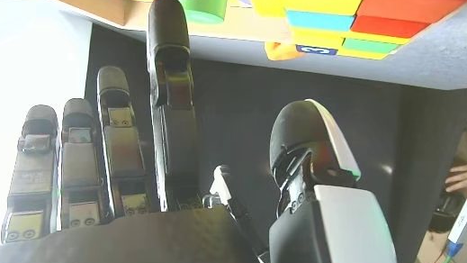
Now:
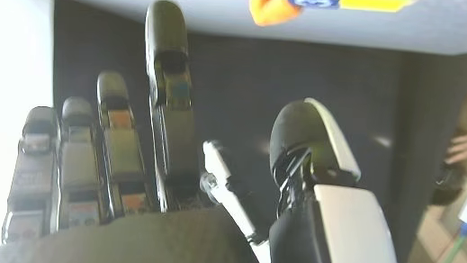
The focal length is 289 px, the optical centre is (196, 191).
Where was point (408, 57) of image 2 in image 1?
[409, 90]
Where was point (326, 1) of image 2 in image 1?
[325, 50]
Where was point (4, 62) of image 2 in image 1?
[47, 81]
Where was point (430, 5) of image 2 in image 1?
[419, 51]
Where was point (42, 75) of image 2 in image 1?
[78, 94]
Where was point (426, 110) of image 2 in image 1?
[425, 139]
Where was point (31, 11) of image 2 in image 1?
[73, 38]
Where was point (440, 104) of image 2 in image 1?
[439, 135]
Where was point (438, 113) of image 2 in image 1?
[437, 143]
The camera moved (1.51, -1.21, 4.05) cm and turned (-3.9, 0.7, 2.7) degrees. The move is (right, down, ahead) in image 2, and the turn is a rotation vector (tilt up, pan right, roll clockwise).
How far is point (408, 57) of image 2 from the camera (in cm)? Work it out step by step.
Match in image 1: (409, 90)
Lens distortion: too large to triangulate
Depth ≈ 73.3 cm
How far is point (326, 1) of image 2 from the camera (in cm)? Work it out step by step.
Match in image 1: (325, 50)
Lens distortion: too large to triangulate
Depth ≈ 14.1 cm
